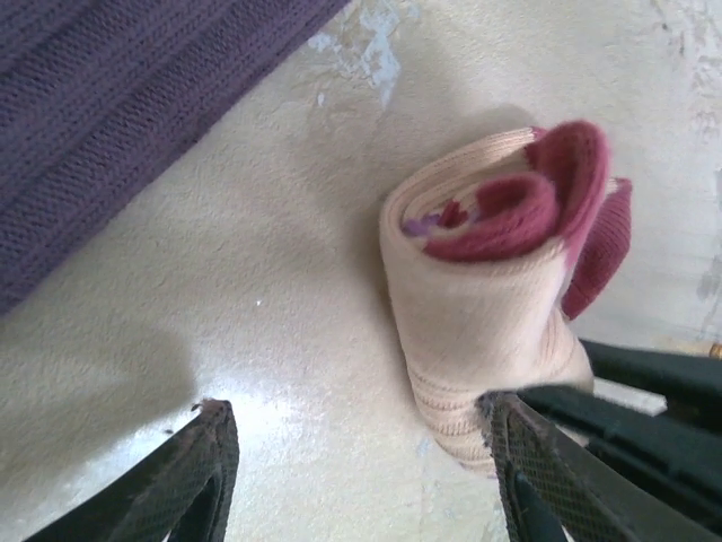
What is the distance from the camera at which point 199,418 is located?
0.08 metres

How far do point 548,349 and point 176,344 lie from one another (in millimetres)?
93

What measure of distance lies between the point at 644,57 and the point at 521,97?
106 mm

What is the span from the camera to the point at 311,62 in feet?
0.35

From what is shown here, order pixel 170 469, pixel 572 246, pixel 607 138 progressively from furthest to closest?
pixel 607 138 → pixel 572 246 → pixel 170 469

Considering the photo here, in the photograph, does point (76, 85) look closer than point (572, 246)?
Yes

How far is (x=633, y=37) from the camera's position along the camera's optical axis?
203mm

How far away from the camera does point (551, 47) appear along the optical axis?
6.51 inches

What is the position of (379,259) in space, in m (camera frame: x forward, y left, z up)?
(0.133, -0.007, 0.003)

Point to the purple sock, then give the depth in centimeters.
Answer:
(113, 102), 7.3 centimeters

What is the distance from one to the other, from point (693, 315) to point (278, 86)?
393 millimetres

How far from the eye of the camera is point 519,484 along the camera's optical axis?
3.17 inches

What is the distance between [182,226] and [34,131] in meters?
0.03

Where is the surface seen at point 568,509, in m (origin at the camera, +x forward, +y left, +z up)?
(0.062, -0.030, -0.034)

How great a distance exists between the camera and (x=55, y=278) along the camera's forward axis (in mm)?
83

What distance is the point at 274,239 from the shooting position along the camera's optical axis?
11.0 centimetres

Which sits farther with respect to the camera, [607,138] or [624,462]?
[607,138]

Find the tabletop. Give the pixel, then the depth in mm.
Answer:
(226, 339), 107 mm

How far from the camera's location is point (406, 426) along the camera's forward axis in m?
0.16
